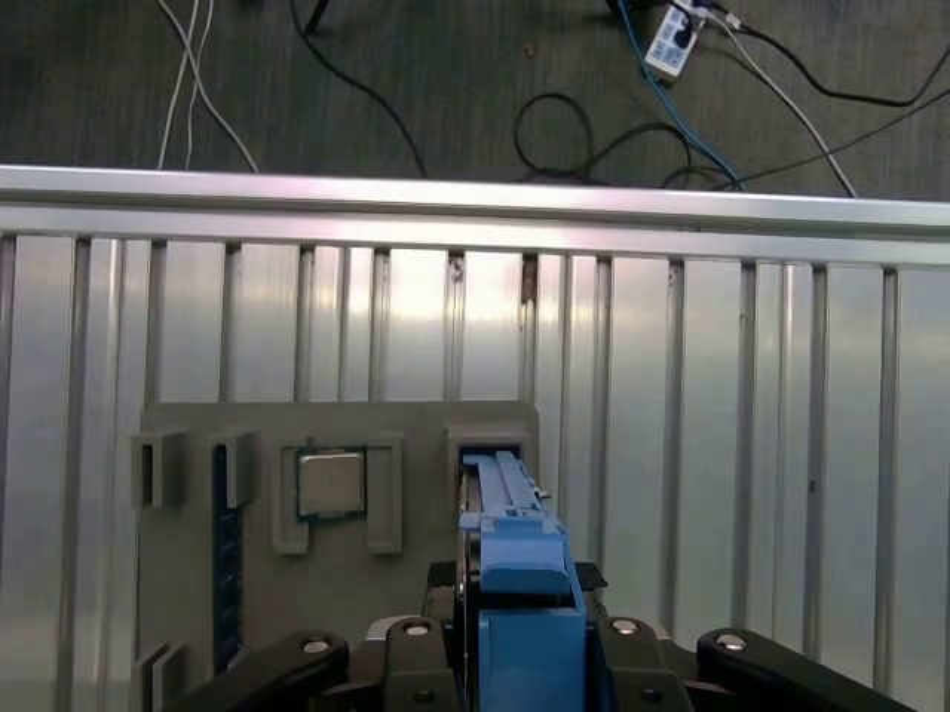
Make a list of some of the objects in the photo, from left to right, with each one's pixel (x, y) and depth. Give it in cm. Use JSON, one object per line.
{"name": "black cable", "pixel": [582, 172], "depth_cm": 117.0}
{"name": "white power strip", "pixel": [665, 58], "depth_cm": 115.6}

